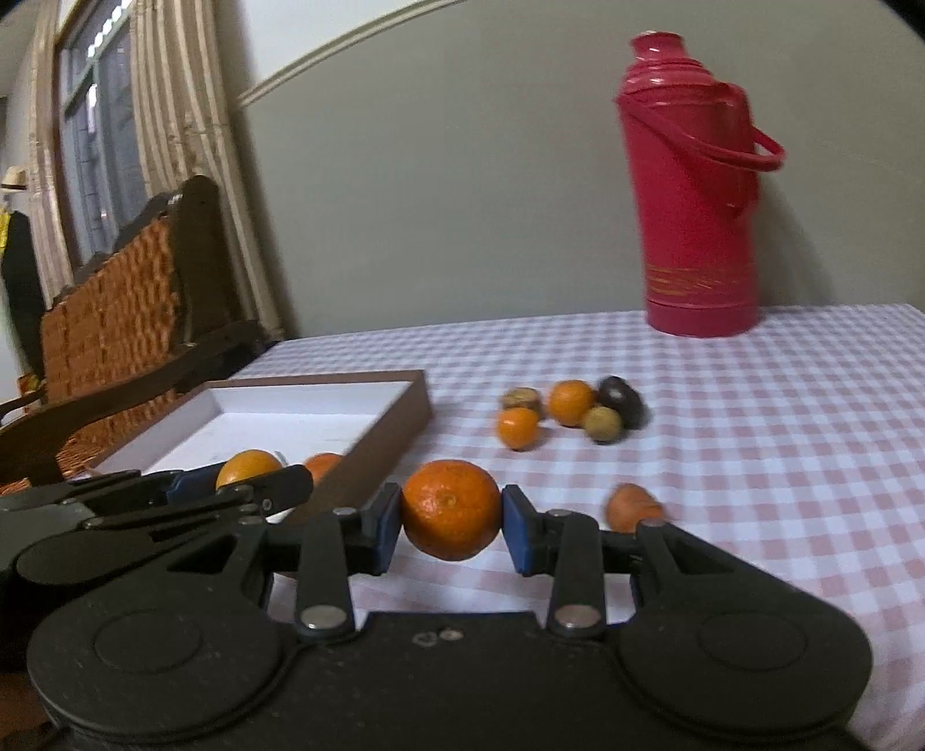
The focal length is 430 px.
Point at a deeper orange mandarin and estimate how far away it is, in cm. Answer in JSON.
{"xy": [451, 509], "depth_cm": 12.3}
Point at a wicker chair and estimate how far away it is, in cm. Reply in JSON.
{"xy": [110, 324], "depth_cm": 85.6}
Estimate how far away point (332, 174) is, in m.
0.679
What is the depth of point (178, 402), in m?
0.460
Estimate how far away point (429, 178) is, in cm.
61.9
